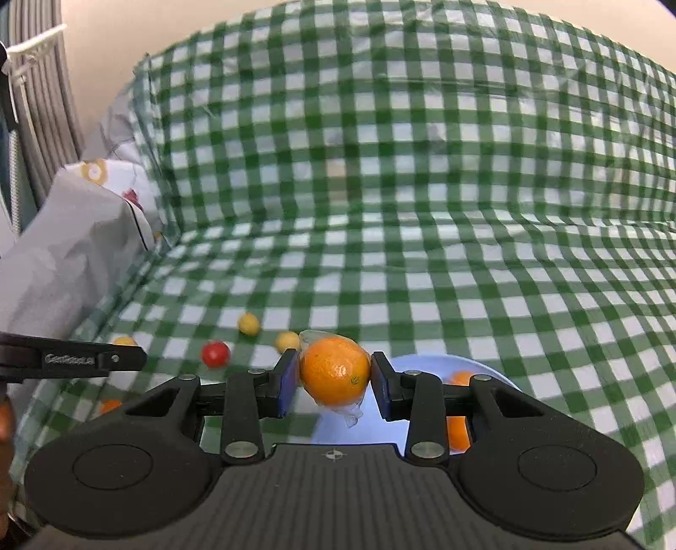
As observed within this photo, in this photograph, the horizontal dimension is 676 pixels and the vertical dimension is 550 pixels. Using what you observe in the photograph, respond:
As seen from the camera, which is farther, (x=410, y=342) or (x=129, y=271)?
(x=129, y=271)

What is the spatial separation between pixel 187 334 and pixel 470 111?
57.7cm

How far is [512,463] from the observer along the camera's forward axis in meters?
0.048

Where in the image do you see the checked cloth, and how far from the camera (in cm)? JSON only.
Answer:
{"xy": [422, 211], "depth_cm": 55.0}

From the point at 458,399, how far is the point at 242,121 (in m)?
0.566

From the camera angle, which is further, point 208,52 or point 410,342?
point 208,52

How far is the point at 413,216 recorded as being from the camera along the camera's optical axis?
1.754 ft

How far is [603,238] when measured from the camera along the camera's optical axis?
0.434 meters

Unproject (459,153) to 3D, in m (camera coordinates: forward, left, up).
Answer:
(0.502, -0.223, 0.234)

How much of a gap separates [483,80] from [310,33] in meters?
0.319

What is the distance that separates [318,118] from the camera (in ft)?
1.616

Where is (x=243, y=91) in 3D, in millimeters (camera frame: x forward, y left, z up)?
(484, 168, 353)

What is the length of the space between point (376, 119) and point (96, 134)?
61.1 cm

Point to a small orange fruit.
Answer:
[111,406]

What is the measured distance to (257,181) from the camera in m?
0.557

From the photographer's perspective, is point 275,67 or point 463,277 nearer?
point 463,277

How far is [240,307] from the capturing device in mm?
413

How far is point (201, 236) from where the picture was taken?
1.912 ft

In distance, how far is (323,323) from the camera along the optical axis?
379 millimetres

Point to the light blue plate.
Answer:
(422,364)
